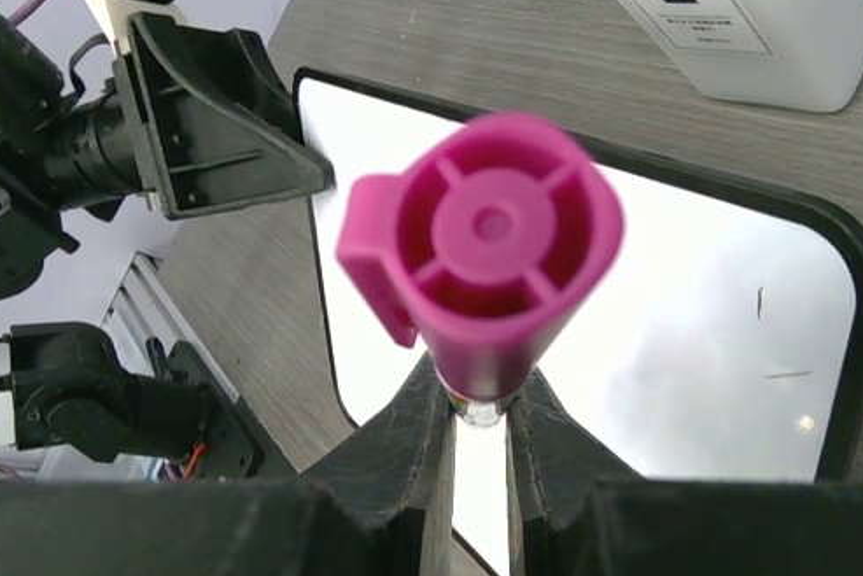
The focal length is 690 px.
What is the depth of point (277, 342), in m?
0.539
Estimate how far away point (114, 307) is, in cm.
78.3
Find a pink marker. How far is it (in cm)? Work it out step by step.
Position in the image: (475, 251)
Edge pixels: (415, 164), (562, 326)
Span in the image = sqrt((562 - 415)^2 + (326 - 164)^2) = 219 px
Real span ≈ 2.0 cm
Distance from the camera = focal length * real span / span in the image = 690 * 2.0 / 219 = 6.3 cm
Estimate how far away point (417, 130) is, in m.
0.258
